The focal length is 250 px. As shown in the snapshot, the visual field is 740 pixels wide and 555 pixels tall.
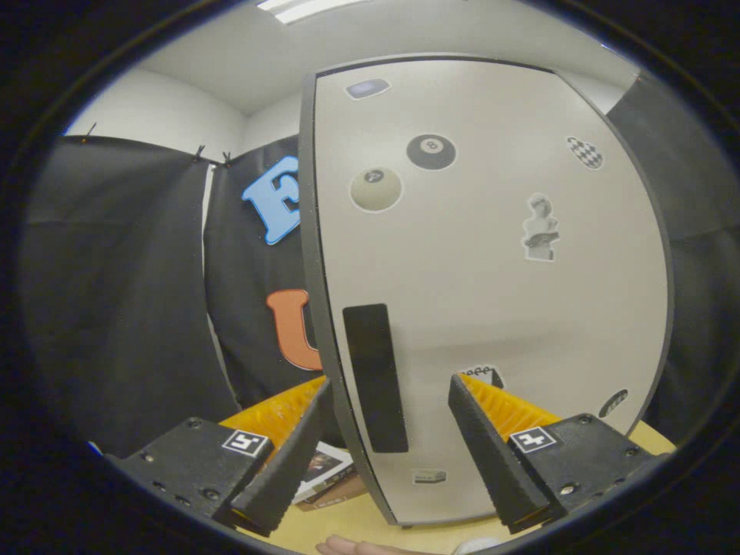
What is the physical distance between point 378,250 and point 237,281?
0.85m

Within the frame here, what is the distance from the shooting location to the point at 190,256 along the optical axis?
0.82 m

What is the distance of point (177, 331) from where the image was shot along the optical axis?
69.8 cm

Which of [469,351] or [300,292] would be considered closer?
[469,351]

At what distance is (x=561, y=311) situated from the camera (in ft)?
0.57

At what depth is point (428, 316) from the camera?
203 mm

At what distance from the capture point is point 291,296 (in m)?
0.83

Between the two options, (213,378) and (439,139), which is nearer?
(439,139)

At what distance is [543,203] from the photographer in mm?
181

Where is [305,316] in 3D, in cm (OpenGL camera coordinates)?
(-21.9, -15.0, -81.3)

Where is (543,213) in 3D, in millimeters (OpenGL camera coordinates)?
(159, 68, -181)

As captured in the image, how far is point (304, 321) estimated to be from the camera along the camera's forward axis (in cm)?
81.4

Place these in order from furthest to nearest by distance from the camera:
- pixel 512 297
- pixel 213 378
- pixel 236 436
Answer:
pixel 213 378
pixel 512 297
pixel 236 436

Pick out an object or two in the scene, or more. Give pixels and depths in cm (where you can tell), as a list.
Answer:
- shoe cabinet door [491,293]: 19.1 cm
- printed card [325,469]
- black vertical handle strip [375,378]
- light wooden tabletop [368,524]

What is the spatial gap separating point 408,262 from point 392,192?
0.250ft

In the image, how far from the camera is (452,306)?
7.82 inches

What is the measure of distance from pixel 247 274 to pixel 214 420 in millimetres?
720
